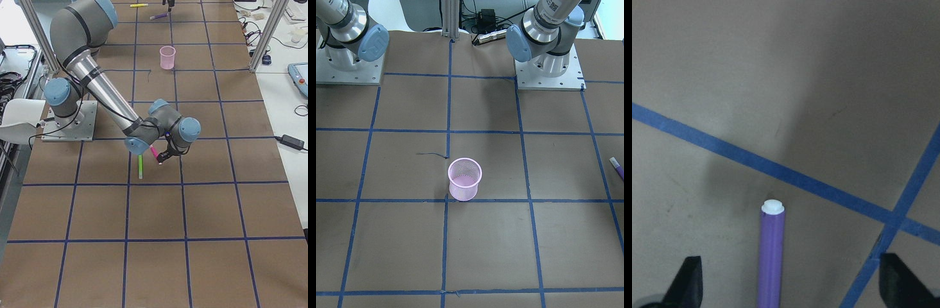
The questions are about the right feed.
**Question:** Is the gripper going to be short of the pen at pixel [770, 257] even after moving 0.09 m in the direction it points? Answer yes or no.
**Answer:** No.

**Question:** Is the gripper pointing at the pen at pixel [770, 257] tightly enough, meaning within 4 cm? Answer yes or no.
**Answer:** Yes.

